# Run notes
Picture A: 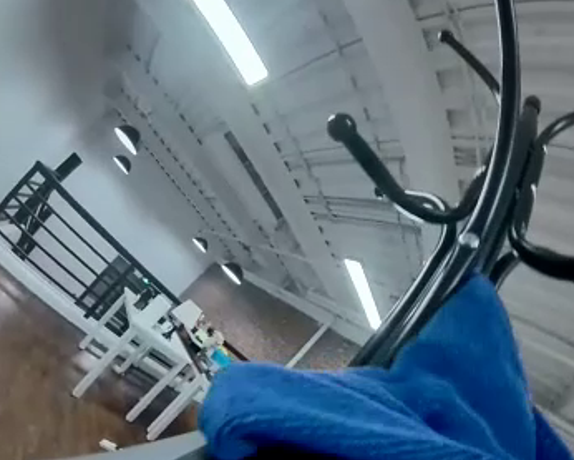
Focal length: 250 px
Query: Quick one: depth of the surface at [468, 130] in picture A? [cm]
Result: 145
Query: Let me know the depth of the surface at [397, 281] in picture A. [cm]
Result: 299
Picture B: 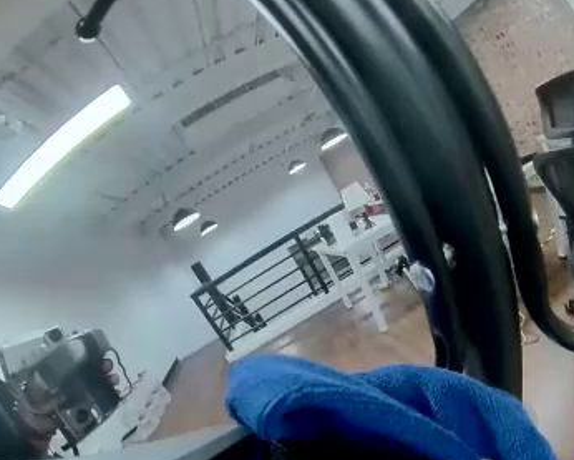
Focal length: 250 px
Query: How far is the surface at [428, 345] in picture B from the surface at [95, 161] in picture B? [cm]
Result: 386
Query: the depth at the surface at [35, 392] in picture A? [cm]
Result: 86
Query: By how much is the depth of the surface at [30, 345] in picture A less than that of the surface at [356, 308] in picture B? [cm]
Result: 132
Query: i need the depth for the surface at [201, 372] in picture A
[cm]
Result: 172
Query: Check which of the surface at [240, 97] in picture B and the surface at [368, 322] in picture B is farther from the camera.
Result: surface at [240, 97] in picture B
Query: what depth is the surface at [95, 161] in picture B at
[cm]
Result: 266
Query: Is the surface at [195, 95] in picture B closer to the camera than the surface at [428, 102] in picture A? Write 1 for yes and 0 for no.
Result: 0
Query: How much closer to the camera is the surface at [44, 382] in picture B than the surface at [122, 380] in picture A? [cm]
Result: 166
